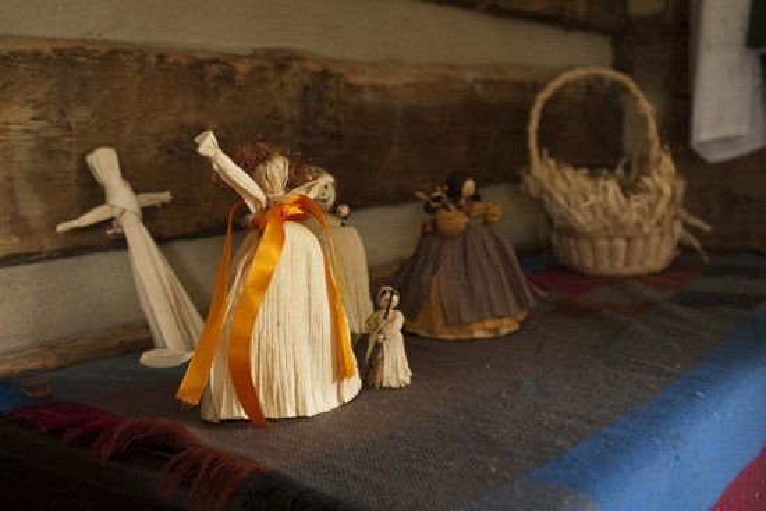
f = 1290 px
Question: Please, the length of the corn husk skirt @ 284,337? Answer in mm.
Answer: about 147 millimetres

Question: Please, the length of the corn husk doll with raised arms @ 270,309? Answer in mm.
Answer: about 195 millimetres

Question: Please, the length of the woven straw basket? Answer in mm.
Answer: about 240 millimetres

